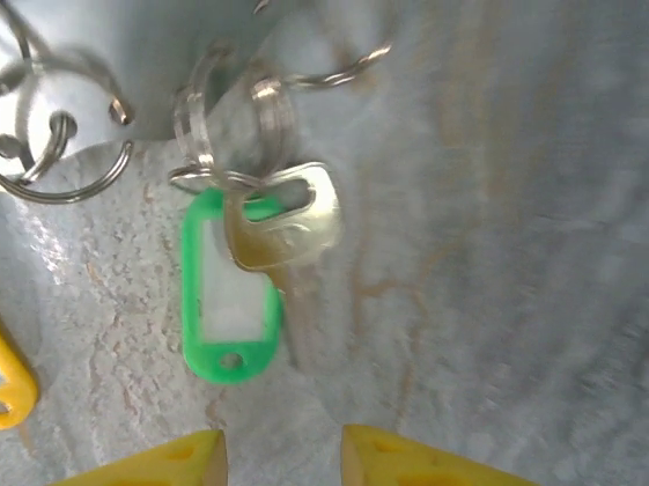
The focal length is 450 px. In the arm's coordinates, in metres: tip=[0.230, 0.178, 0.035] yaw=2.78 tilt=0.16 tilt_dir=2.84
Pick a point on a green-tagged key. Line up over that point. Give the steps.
Green-tagged key: pixel (230, 303)
Where the gripper would land: (269, 382)
Gap right in the image ≈ -0.008 m
Gap up in the image ≈ 0.023 m
Image right, in the arm's axes = (cos(yaw), sin(yaw)) = (cos(2.78), sin(2.78)) = (-0.935, 0.354)
Image up, in the arm's axes = (-sin(yaw), cos(yaw)) = (-0.354, -0.935)
Move = gap right × image right + gap up × image up = -0.008 × (-0.935, 0.354) + 0.023 × (-0.354, -0.935) = (-0.001, -0.024) m
Target = tip + move = (0.230, 0.178) + (-0.001, -0.024) = (0.229, 0.154) m
Length of the move = √((-0.001)² + (-0.024)²) = 0.024 m
Lined up before the move (within 0.02 m)? 0.024 ≥ 0.02, so no
